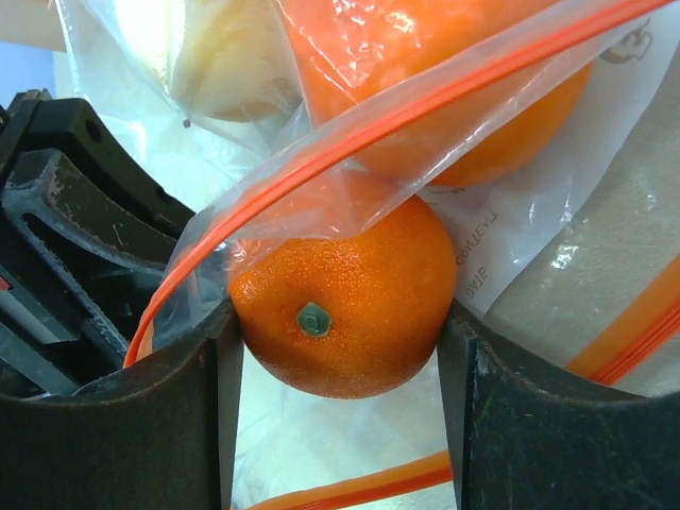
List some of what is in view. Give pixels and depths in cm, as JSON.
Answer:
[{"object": "orange fruit", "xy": [345, 303], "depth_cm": 11.2}]

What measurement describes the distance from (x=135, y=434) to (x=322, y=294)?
0.060 m

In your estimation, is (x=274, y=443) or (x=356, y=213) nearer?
(x=356, y=213)

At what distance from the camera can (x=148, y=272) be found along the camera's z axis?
0.431 feet

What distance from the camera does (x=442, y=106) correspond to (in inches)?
3.23

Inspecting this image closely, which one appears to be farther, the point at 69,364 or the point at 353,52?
the point at 69,364

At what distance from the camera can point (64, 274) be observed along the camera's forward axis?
11.9 centimetres

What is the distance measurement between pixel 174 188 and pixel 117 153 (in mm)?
196

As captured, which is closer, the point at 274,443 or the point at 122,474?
the point at 122,474

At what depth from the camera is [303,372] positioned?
0.413 feet

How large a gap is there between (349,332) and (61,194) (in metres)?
0.084

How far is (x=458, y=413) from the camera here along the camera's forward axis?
0.366 feet

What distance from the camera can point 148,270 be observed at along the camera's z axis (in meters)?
0.130

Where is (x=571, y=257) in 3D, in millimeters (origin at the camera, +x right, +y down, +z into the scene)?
(66, -1, 122)

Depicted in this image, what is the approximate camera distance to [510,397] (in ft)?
0.250

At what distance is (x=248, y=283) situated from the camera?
12.1 centimetres

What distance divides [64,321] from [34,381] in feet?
0.111

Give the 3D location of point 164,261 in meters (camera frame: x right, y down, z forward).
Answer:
(-0.060, 0.000, 0.137)
